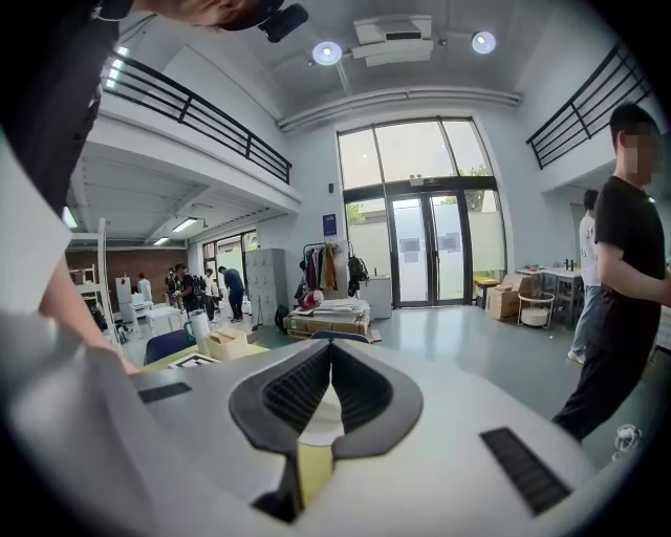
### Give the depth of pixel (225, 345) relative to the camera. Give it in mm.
Estimated at 570 millimeters.

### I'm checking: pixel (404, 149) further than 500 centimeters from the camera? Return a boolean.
false

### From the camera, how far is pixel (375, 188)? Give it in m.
About 3.230 meters from the camera.

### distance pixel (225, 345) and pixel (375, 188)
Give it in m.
About 3.635 meters, straight-line.

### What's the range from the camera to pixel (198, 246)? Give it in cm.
The depth is 493.7 centimeters.

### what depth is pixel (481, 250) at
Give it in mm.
Depth: 2576 millimeters.

